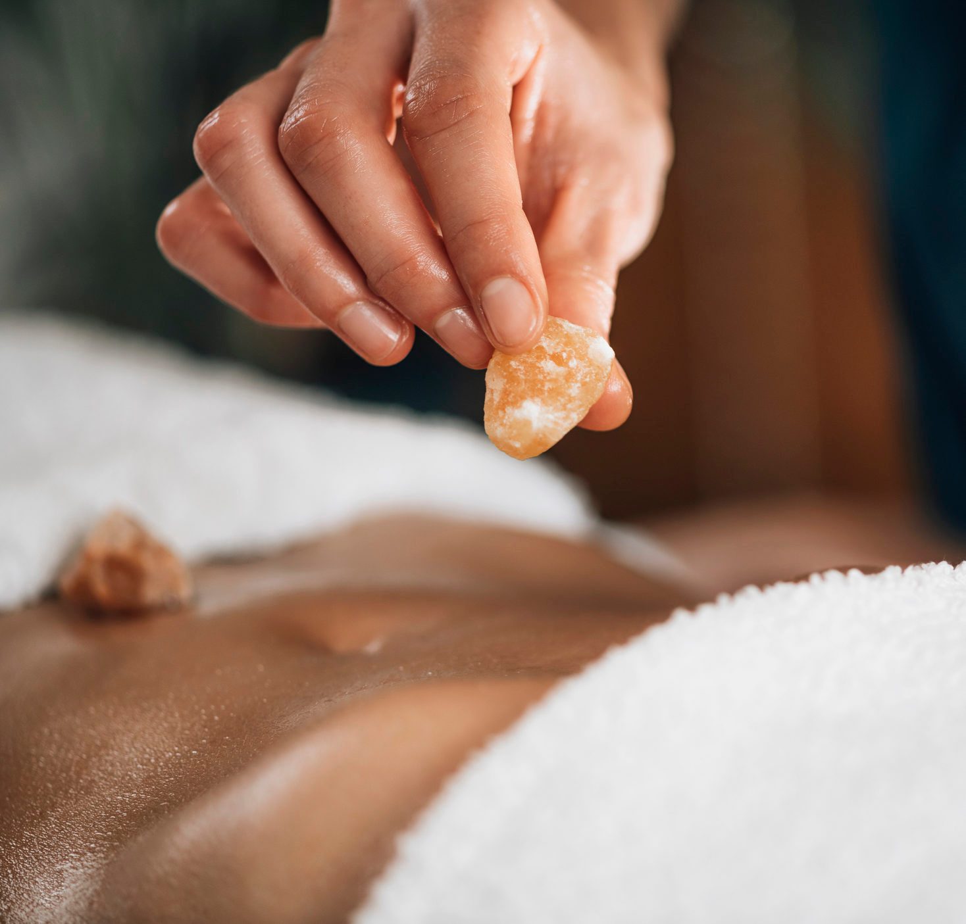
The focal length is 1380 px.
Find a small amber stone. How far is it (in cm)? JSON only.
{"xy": [545, 388], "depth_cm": 26.6}
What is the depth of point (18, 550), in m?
0.334
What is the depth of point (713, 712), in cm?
21.0
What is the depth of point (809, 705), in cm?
21.4
